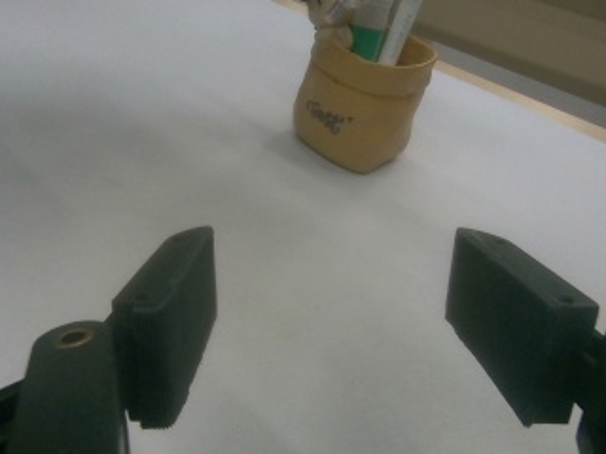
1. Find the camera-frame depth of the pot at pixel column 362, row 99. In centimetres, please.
25.1 centimetres.
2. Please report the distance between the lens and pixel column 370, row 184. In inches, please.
11.1 inches.
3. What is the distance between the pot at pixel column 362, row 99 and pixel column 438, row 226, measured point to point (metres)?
0.092 metres.
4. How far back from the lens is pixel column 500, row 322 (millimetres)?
81 millimetres.
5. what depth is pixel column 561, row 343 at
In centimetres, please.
6.9 centimetres.
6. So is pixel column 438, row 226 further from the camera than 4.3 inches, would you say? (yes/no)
Yes.
